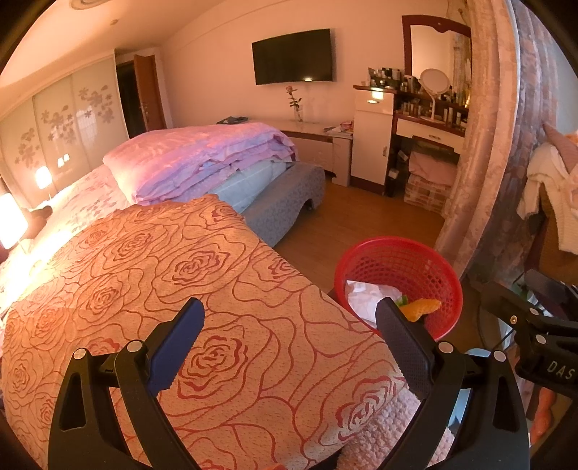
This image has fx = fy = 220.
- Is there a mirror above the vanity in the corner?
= Yes, a dark-framed mirror stands above it.
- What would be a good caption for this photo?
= A robot gripper reaches into a lived-in bedroom with patterned bedding and a cluttered vanity.
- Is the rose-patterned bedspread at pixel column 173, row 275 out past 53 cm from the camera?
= No
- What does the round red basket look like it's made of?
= It looks like it's made of plastic.
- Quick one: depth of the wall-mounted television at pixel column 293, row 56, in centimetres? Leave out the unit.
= 153.9
